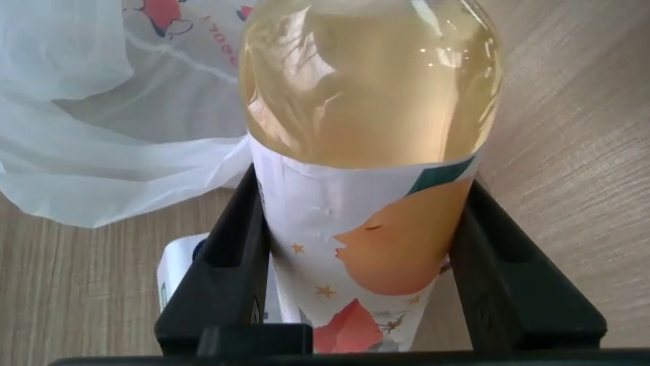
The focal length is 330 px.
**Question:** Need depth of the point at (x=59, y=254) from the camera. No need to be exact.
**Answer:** About 202 millimeters.

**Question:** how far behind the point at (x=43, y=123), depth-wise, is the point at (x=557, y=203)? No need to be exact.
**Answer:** About 132 millimeters.

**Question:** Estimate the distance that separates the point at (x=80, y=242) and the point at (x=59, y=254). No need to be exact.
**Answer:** About 12 millimeters.

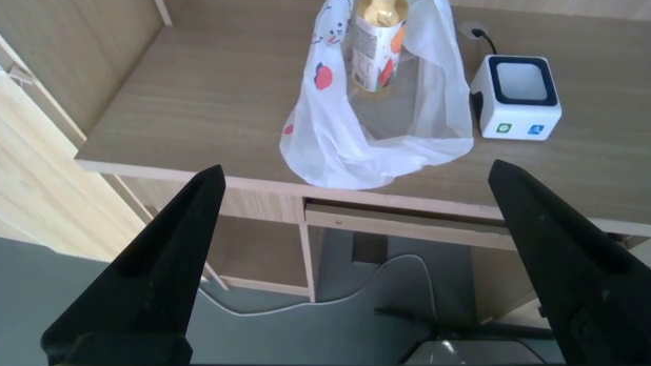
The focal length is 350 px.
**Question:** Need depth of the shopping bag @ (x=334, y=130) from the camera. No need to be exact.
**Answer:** About 387 millimeters.

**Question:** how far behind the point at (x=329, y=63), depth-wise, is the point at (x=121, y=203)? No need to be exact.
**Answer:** About 303 millimeters.

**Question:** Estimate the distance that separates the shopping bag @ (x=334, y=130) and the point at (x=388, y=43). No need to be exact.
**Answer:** About 189 millimeters.

